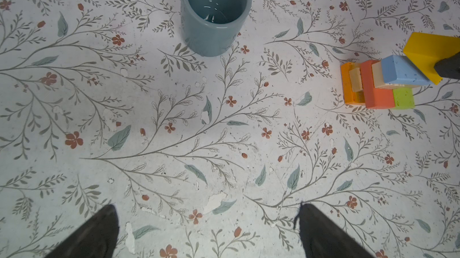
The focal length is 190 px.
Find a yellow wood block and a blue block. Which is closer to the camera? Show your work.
Yellow wood block: pixel (355, 77), depth: about 27.3 cm
Blue block: pixel (401, 72), depth: about 22.3 cm
Comparison: 22.3 < 27.3
Closer to the camera: blue block
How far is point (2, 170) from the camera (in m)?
0.208
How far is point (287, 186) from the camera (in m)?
0.254
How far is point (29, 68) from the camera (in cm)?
23.1
